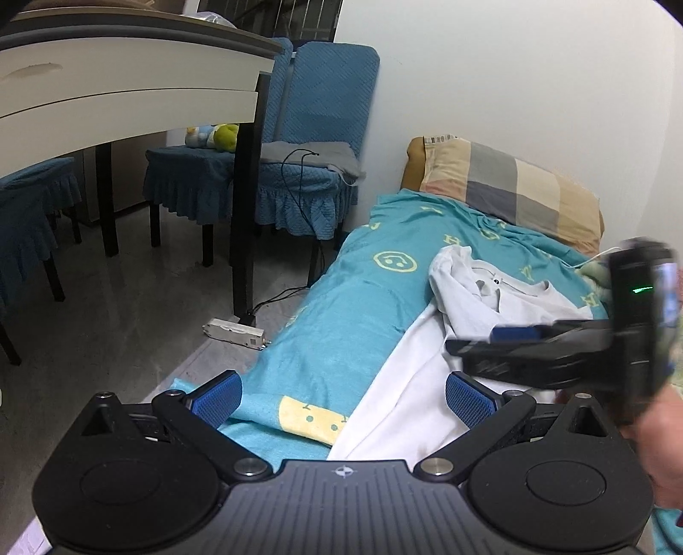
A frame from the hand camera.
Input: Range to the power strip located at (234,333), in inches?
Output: 33.7 inches
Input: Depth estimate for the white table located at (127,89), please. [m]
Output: 0.294 metres
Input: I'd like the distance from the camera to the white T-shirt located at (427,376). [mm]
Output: 299 millimetres
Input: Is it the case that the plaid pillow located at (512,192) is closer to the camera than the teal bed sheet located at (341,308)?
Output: no
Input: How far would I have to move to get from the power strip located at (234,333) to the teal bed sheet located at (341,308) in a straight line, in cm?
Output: 54.9 centimetres
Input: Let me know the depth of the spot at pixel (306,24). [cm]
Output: 107.8 centimetres
